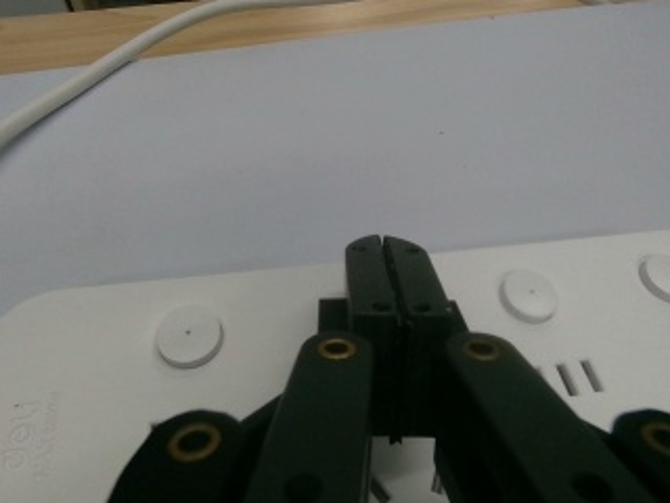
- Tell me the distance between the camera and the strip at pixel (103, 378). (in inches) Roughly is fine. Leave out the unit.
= 4
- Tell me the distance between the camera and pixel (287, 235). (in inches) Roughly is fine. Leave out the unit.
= 6
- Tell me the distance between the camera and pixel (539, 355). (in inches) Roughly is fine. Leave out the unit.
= 4
